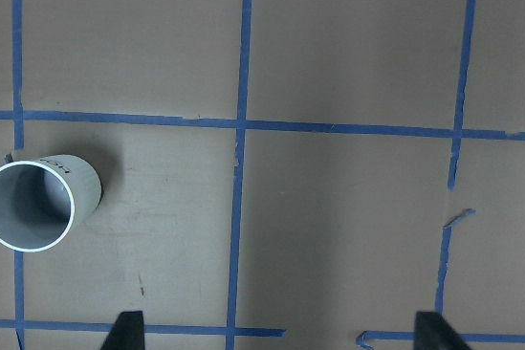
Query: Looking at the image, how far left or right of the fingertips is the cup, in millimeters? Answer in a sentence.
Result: To be in line with the cup, the fingertips should slide 241 millimeters left.
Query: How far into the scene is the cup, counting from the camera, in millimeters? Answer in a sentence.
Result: The cup is at a depth of 483 millimeters.
